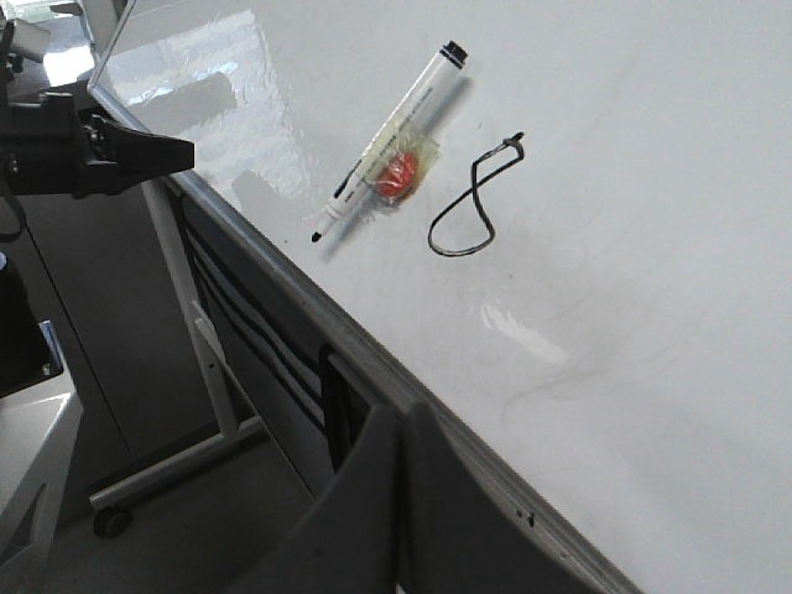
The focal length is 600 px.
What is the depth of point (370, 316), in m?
0.339
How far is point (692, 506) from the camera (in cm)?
20.7
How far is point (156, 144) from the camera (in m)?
0.460
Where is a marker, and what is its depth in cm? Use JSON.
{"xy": [427, 93], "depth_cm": 35.7}
